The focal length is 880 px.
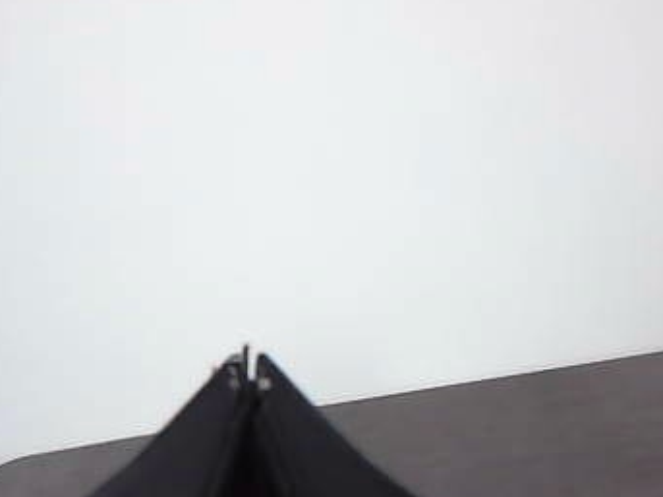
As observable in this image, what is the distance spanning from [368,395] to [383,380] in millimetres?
22

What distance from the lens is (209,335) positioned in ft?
2.733

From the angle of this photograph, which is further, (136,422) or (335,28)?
(136,422)

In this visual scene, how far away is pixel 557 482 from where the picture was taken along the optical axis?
72.0 centimetres

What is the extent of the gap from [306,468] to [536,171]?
0.748 meters

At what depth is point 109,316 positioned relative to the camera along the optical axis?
0.816 meters

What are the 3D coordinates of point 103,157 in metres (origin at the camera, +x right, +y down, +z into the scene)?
(-0.204, -0.081, 0.770)

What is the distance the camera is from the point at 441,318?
0.851m

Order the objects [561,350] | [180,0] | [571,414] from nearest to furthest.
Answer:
1. [180,0]
2. [571,414]
3. [561,350]

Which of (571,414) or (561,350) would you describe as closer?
(571,414)

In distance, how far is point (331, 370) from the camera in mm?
858

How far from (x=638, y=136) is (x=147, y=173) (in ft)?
1.446

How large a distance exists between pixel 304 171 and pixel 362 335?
172 mm

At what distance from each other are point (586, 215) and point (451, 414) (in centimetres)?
22.1

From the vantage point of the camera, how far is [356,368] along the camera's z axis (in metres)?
0.860

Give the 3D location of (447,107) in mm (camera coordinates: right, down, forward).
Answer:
(102, -126, 787)

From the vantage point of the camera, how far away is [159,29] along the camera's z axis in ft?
2.431

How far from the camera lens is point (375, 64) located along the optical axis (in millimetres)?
769

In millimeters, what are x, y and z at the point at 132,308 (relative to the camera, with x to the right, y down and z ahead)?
(-187, 57, 816)

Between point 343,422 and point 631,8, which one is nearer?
point 631,8

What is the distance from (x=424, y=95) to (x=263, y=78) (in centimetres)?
14.3

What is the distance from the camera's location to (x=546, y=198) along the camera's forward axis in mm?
823

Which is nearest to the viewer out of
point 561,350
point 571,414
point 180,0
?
point 180,0
